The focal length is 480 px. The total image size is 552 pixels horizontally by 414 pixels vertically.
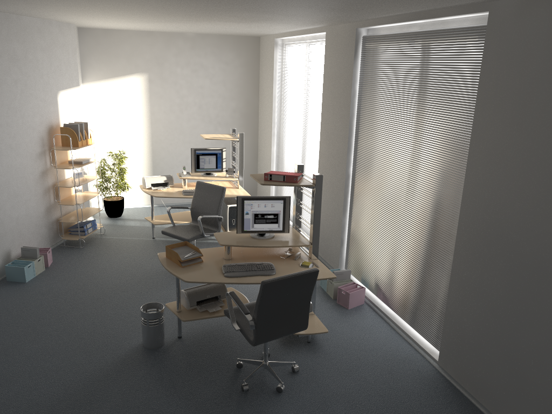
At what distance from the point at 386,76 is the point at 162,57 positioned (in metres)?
4.56

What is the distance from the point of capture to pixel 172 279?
5.77 metres

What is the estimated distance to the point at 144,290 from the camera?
5.48m

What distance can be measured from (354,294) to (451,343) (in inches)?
52.2

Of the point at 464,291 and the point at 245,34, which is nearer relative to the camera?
the point at 464,291

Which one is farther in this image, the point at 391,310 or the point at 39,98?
the point at 39,98

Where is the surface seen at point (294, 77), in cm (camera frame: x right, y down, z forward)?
(28, -194, 719)

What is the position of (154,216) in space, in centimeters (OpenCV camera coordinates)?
(-182, 15, 717)

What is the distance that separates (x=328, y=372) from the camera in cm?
410

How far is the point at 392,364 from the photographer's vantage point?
425 cm

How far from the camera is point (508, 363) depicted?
3.44m

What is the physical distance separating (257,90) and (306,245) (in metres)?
4.89

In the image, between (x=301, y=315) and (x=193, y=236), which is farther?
(x=193, y=236)

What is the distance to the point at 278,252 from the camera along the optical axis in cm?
475

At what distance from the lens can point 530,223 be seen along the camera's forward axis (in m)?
3.18

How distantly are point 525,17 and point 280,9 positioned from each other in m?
2.02

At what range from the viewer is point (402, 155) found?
4.65 m

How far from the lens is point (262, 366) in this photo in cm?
398

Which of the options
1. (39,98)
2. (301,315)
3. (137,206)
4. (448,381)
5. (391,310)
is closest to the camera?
(301,315)

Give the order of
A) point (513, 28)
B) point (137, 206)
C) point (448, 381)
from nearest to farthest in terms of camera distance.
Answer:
1. point (513, 28)
2. point (448, 381)
3. point (137, 206)

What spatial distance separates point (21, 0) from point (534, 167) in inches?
171

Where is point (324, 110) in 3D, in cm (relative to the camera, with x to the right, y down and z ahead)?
(62, -123, 613)

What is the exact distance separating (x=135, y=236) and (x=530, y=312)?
549 centimetres
